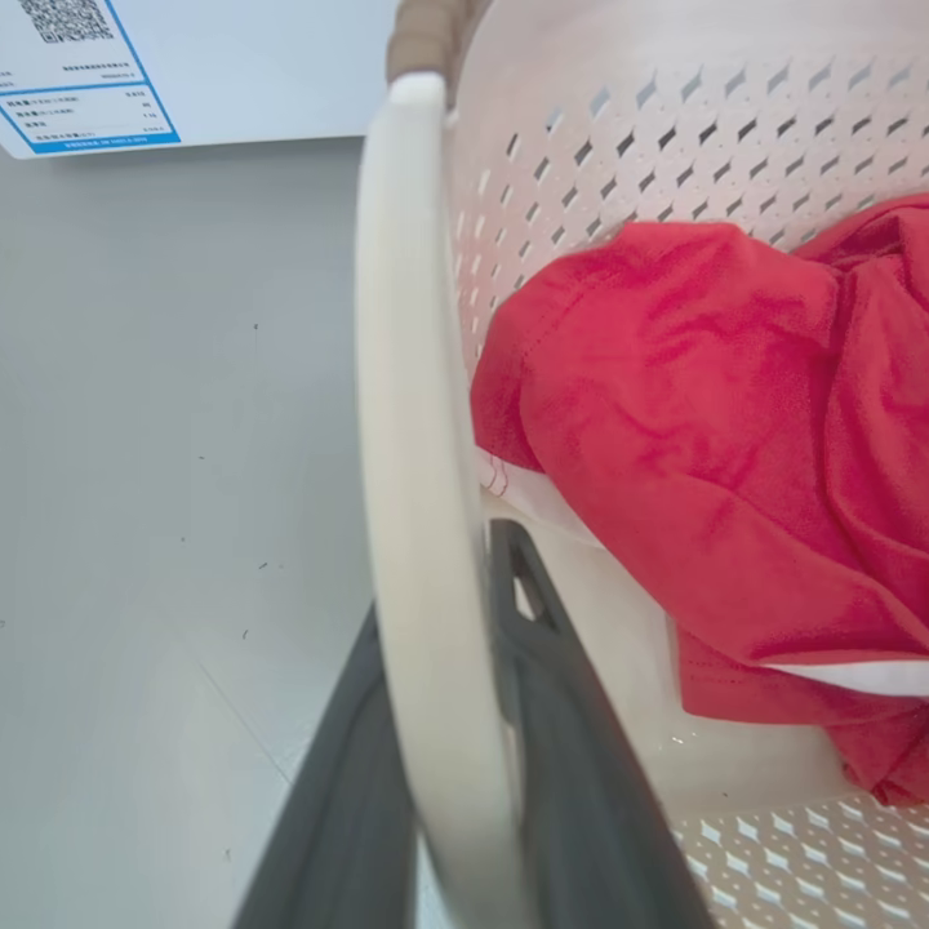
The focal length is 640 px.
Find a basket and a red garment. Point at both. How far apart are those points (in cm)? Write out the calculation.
Basket: at (764, 114), depth ≈ 18.5 cm
Red garment: at (884, 434), depth ≈ 17.8 cm
Offset in the image plane ≈ 10.0 cm
Depth offset = 18.5 - 17.8 = 0.7 cm
Straight-line distance = √(offset in the image plane² + depth offset²) = √(10.0² + 0.7²) = 10.0 cm
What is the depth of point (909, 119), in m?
0.191
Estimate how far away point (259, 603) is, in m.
0.214
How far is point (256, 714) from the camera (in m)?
0.208
